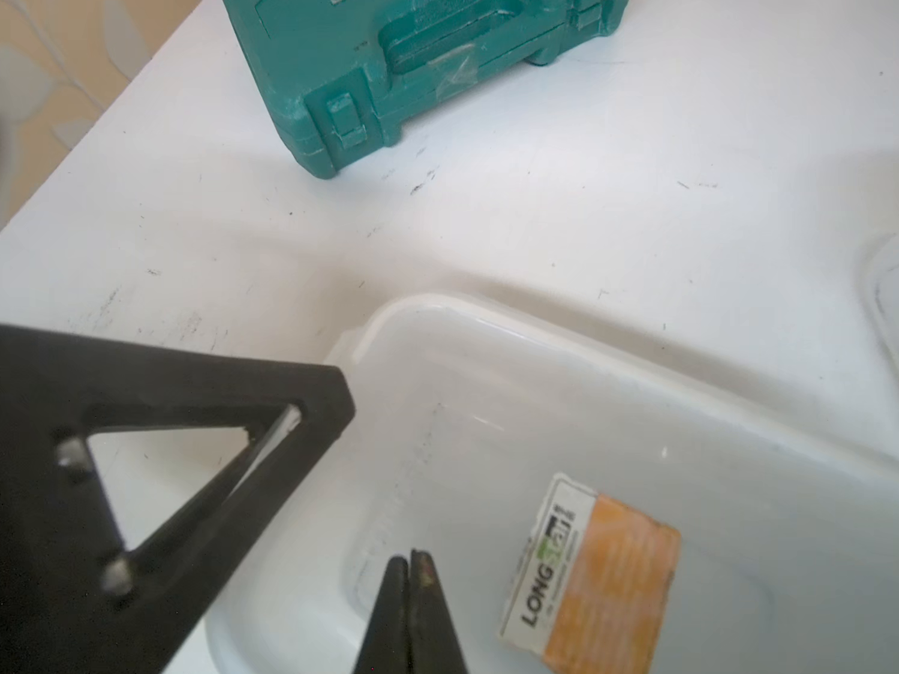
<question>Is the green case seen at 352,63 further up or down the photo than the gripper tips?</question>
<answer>up</answer>
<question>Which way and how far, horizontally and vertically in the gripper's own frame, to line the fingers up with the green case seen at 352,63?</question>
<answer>left: 1 inch; up: 5 inches</answer>
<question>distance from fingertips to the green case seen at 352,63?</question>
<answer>10 inches</answer>
